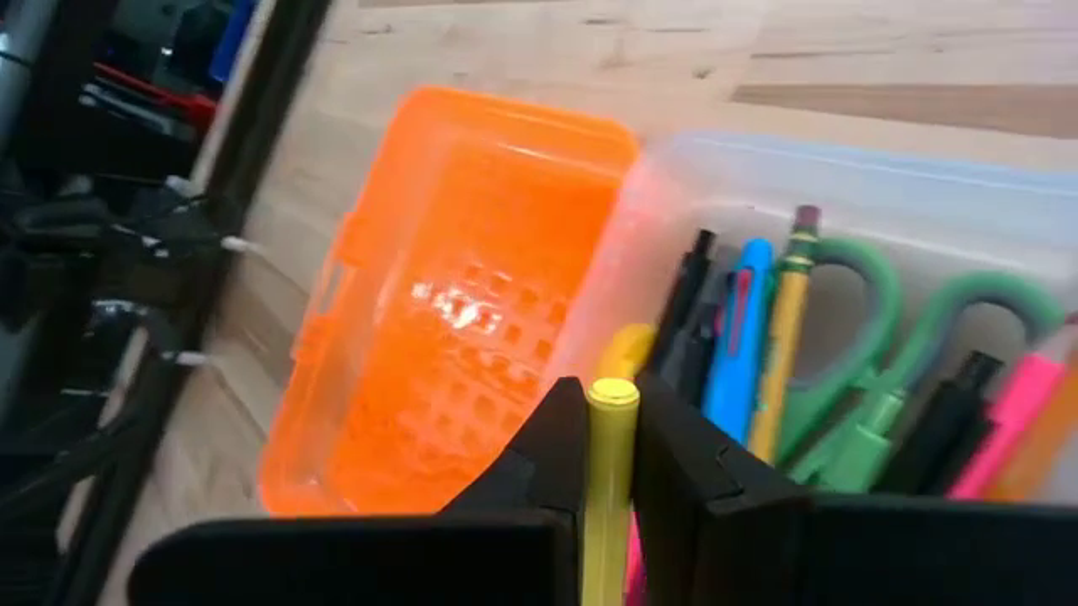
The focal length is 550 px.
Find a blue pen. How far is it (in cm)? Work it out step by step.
Location: (738, 350)
Edge pixels: (719, 335), (764, 344)
Size in pixels = sqrt((764 - 719)^2 + (344 - 335)^2) = 46 px
Real size: about 1.2 cm
Distance = focal length * real size / size in pixels = 550 * 1.2 / 46 = 14.3 cm
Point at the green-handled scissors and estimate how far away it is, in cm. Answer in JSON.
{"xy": [844, 462], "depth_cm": 13.4}
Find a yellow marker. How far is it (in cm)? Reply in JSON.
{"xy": [612, 394], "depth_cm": 9.1}
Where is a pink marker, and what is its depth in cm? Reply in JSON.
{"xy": [1041, 367], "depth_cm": 11.7}
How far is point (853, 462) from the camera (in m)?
0.133
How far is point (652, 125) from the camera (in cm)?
22.6
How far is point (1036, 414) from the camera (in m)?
0.118
